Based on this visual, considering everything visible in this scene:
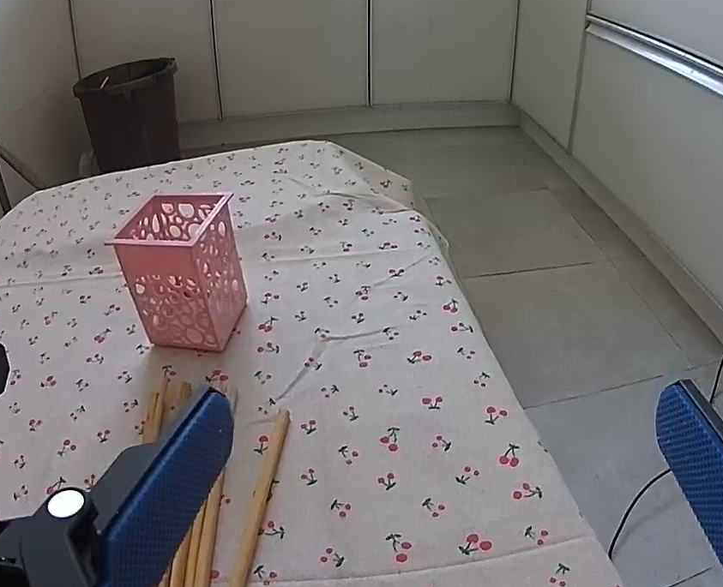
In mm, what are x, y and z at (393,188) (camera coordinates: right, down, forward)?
(41, -138, 685)

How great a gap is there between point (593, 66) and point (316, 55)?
70.3cm

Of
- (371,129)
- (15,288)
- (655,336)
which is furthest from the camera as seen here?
(371,129)

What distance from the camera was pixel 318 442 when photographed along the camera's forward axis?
0.335 metres

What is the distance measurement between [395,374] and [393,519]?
0.389ft

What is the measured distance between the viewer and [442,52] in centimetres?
129.3

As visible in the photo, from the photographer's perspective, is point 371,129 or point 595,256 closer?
point 595,256

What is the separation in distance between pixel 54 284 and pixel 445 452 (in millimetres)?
420

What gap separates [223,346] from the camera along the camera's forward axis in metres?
0.404

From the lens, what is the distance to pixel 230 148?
1397mm

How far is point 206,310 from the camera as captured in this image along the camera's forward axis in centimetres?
37.8

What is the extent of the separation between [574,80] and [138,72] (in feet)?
3.454

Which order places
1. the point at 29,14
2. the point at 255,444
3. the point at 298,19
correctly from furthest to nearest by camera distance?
the point at 298,19 > the point at 29,14 > the point at 255,444

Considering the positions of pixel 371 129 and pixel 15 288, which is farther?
pixel 371 129

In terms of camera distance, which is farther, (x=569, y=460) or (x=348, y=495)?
(x=569, y=460)

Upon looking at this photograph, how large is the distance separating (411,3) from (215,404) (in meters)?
1.339

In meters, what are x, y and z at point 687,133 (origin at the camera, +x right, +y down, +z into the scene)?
(0.494, -0.241, 0.670)

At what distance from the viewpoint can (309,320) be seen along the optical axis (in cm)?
43.1

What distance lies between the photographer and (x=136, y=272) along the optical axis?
14.39 inches

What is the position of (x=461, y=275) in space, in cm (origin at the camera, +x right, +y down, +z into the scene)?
(17.3, -3.1, 90.6)

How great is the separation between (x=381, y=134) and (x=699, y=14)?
95.3 centimetres

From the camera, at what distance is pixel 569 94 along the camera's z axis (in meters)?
1.043

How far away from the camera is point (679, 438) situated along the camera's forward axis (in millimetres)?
92
